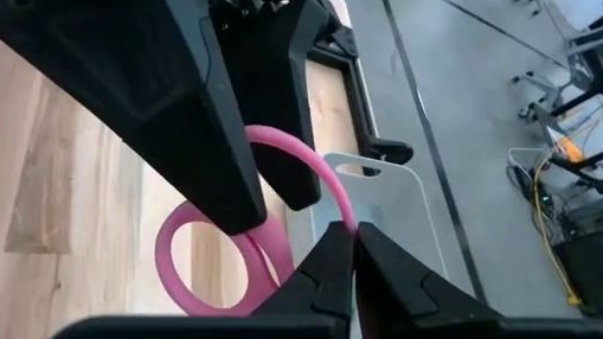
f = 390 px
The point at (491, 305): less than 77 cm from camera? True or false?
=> false
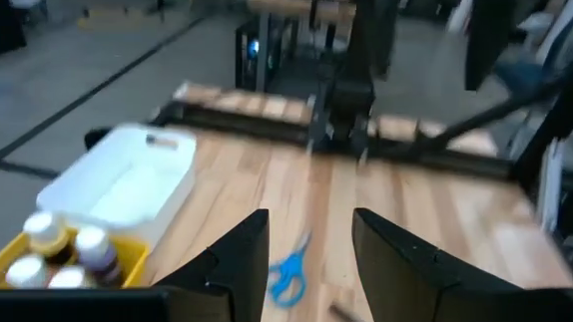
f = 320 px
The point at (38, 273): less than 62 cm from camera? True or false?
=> true
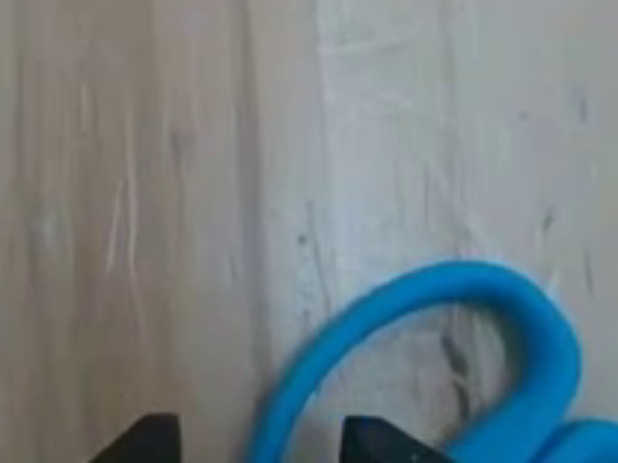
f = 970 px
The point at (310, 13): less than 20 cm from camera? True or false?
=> true
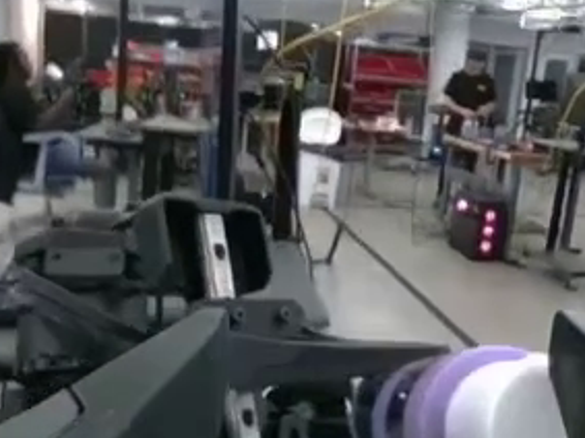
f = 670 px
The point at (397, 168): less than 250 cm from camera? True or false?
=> false
